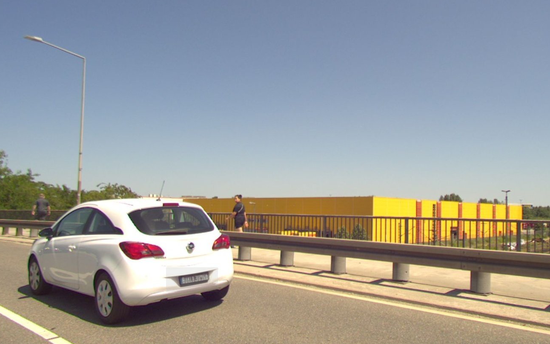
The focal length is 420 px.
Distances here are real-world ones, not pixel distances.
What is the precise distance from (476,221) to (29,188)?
2134 inches

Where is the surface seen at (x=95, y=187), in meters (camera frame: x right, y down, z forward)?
(-24.34, 2.19, 61.02)

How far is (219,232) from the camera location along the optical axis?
489 cm

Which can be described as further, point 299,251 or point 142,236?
point 299,251

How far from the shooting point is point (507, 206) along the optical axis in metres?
46.0

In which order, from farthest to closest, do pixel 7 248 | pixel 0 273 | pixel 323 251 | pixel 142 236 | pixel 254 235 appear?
pixel 7 248 → pixel 0 273 → pixel 323 251 → pixel 254 235 → pixel 142 236

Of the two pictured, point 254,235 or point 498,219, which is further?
point 498,219

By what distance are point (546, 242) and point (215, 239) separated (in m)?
6.42

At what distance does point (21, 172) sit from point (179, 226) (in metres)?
52.4

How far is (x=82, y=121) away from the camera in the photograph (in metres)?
22.2

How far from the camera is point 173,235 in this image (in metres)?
4.66

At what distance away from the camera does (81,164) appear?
22.0 metres

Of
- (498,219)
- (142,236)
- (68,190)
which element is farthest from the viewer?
(68,190)

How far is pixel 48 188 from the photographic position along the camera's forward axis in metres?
65.3

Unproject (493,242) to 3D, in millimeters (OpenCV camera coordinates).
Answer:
(4467, 1390, 8252)

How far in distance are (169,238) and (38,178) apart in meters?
63.9

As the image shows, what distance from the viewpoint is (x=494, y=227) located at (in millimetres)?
8294

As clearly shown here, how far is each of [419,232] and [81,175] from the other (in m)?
18.0

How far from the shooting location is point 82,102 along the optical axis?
73.0 feet

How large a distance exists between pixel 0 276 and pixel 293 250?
592 centimetres

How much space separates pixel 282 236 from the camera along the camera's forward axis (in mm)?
8274

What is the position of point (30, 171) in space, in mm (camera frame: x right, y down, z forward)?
(-32750, 5, 61022)

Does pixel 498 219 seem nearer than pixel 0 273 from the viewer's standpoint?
Yes
